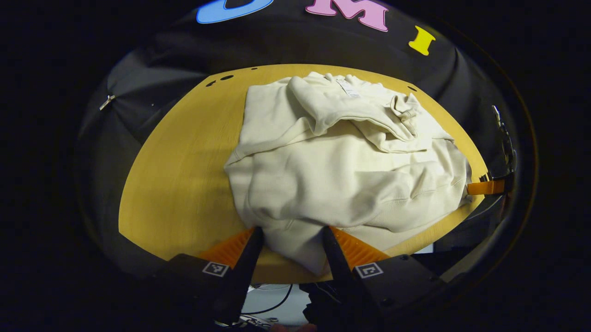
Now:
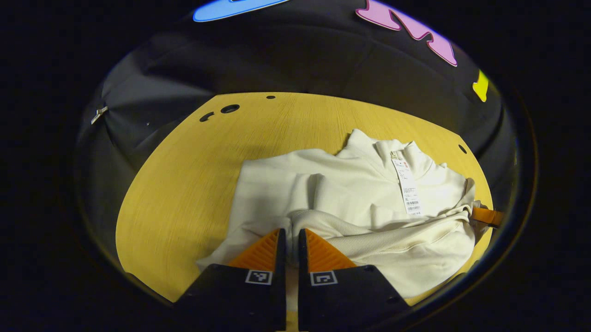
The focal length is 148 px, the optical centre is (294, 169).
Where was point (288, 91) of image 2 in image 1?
[266, 64]
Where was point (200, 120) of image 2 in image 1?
[207, 86]
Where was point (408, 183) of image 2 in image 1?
[348, 89]
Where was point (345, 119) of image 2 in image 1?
[306, 72]
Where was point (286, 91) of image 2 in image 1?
[264, 64]
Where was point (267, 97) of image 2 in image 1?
[251, 69]
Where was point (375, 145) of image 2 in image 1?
[324, 78]
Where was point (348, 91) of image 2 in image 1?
[307, 59]
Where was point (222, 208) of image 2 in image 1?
[243, 104]
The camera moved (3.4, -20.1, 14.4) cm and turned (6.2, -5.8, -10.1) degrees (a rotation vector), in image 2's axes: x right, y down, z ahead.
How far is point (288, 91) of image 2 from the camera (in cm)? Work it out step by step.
Same point in image 1: (266, 64)
Lens distortion: too large to triangulate
Estimated depth ≈ 41.3 cm
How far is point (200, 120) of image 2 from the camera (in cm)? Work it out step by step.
Same point in image 1: (207, 86)
Lens distortion: too large to triangulate
Estimated depth ≈ 32.2 cm
